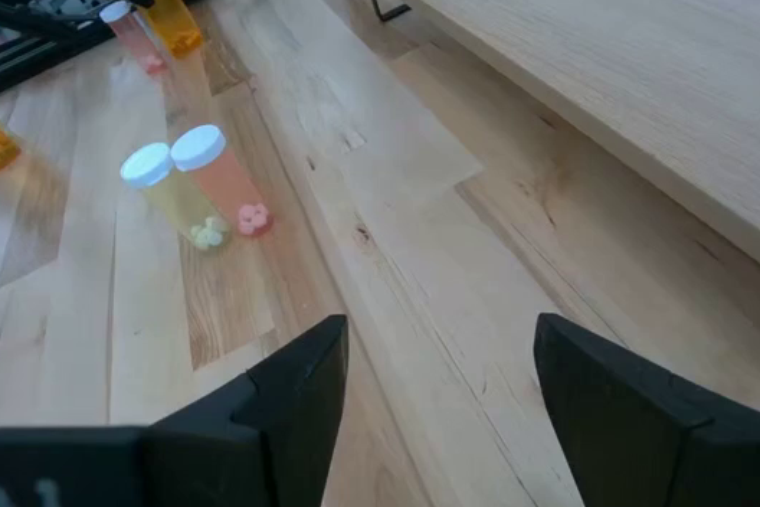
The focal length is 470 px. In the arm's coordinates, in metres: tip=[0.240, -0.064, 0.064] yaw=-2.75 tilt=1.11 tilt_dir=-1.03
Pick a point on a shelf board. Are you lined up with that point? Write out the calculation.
Shelf board: at (684, 110)
Where the gripper would land if it went straight down: (494, 444)
Gap right in the image ≈ 0.090 m
Gap up in the image ≈ 0.097 m
Image right, in the arm's axes = (cos(yaw), sin(yaw)) = (cos(-2.75), sin(-2.75)) = (-0.924, -0.382)
Image up, in the arm's axes = (-sin(yaw), cos(yaw)) = (0.382, -0.924)
Move = gap right · image right + gap up · image up = 0.090 · (-0.924, -0.382) + 0.097 · (0.382, -0.924) = (-0.046, -0.124) m
New position = tip + move = (0.240, -0.064) + (-0.046, -0.124) = (0.194, -0.188) m
Distance to move = √((-0.046)² + (-0.124)²) = 0.132 m
Lined up (within 0.02 m)? 0.132 ≥ 0.02, so no
